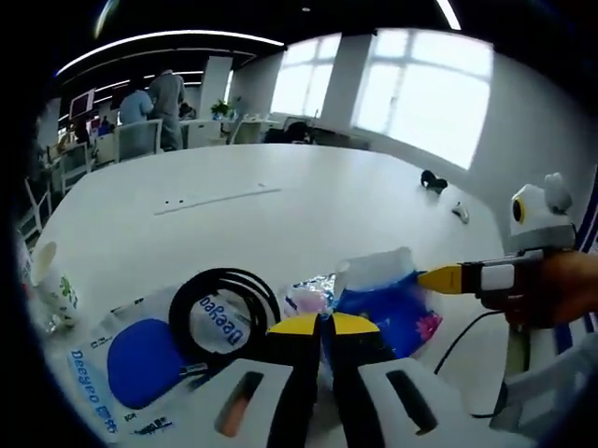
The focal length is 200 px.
Question: How much is the distance from the white table near [280, 216] to the point at [449, 257] in cm? Leave out the unit.
Answer: 36.1

Question: Work out how far the white table near [280, 216] is from the camera's viewpoint. Use cm. Leave out the unit.
Answer: 35.8

Question: how much further back is the point at [351, 67] compared to the point at [246, 265]
Use cm. Leave out the unit.
Answer: 194.6

Question: Depth estimate for the point at [449, 257], please. Use cm. Leave out the unit.
Answer: 35.7

Question: If you measured from the camera, would the point at [429, 187] or the point at [245, 327] be closer?
Answer: point at [245, 327]

Question: what depth is the point at [419, 166] at
Use cm. Leave out the unit.
Answer: 210.2

Question: Looking at this photo, what's the depth of the point at [239, 92] in cm? Leave out the unit.
Answer: 441.3

